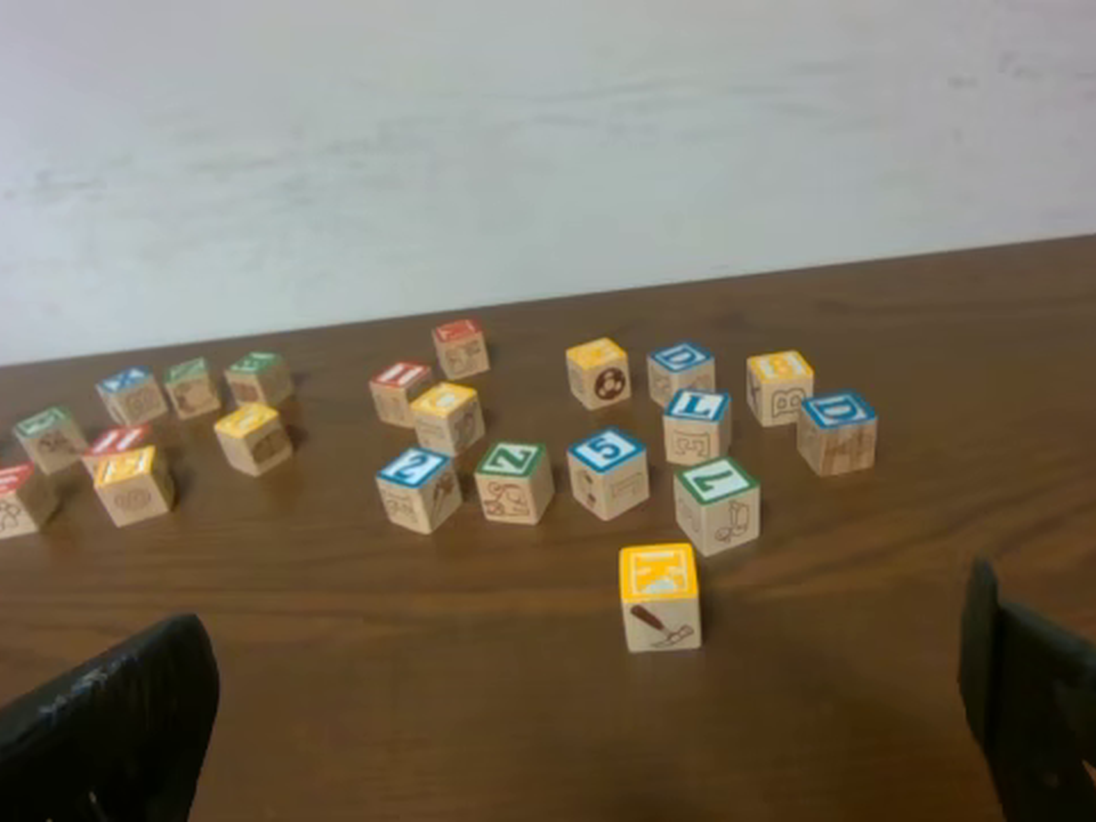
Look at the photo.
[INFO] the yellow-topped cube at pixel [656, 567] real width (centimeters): 3.0
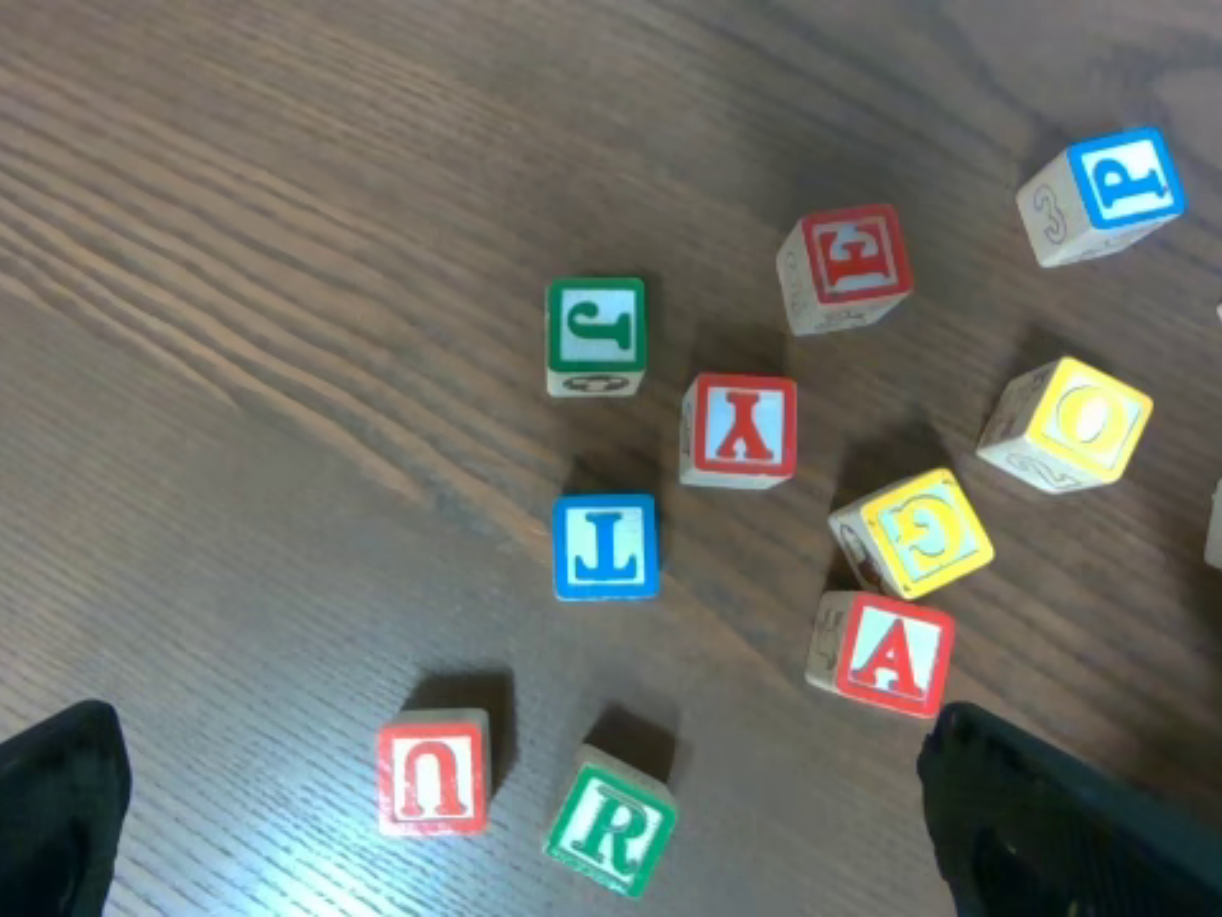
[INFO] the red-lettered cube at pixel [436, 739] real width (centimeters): 3.1
